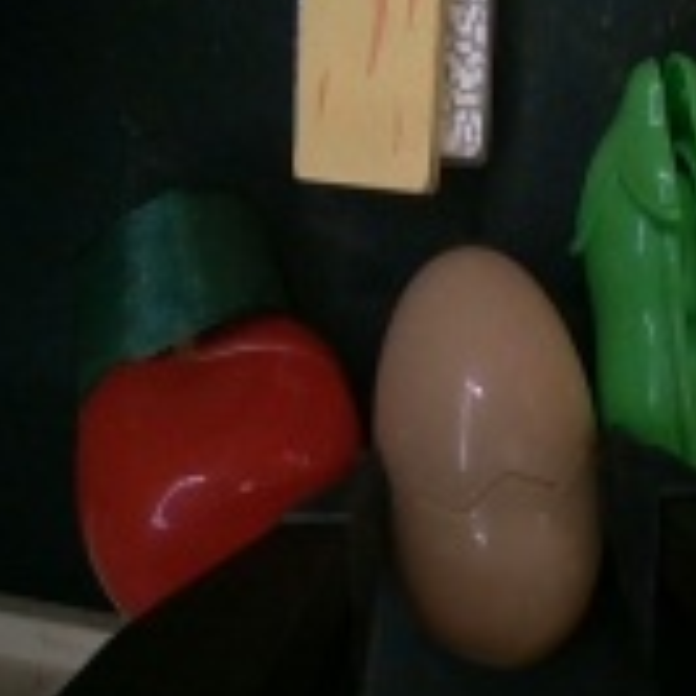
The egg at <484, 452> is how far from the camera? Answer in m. 0.134
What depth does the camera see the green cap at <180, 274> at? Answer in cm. 16.4
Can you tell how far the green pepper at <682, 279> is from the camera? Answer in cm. 14.6
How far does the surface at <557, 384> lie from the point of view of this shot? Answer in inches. 5.5
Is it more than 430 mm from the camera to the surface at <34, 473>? no
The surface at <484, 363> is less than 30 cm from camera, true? yes
